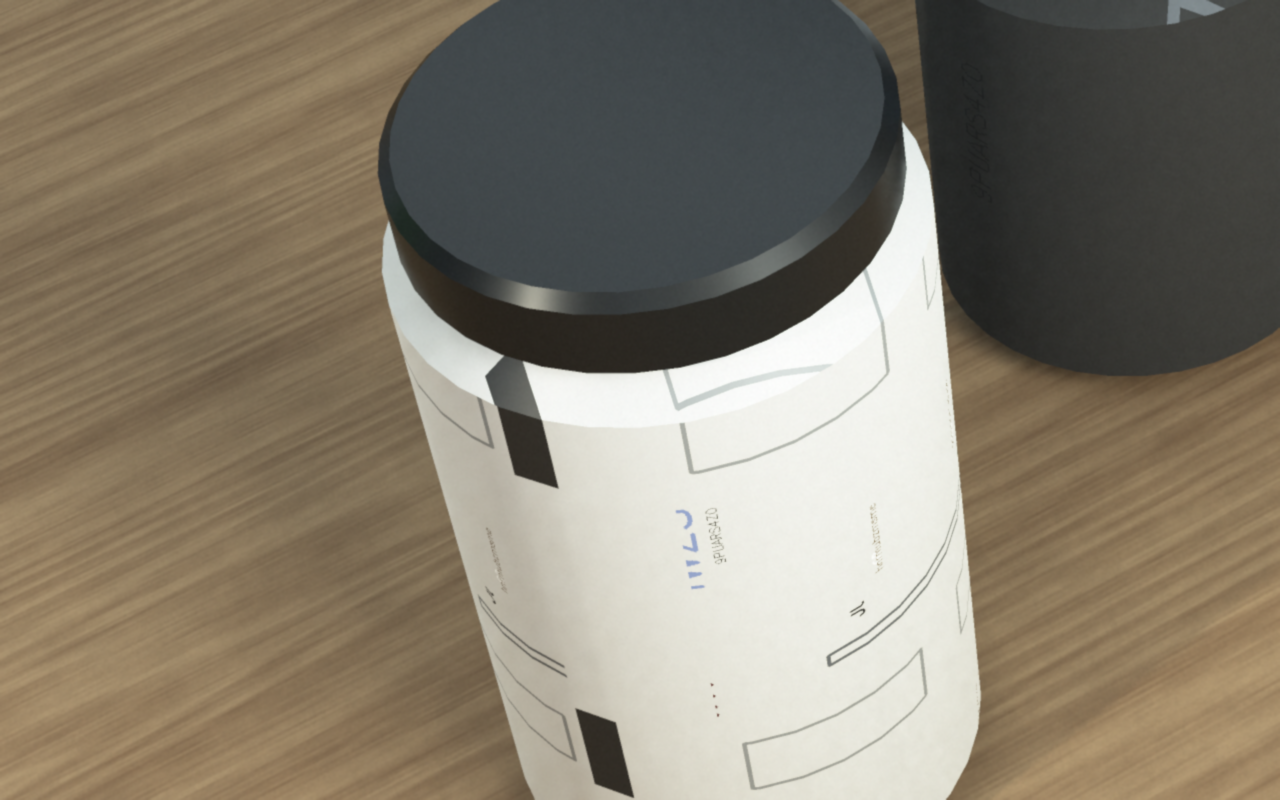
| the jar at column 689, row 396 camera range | 0.391 m |
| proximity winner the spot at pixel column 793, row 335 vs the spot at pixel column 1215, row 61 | the spot at pixel column 793, row 335 |
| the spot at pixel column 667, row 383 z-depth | 0.391 m |
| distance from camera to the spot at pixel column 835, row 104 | 0.399 m |
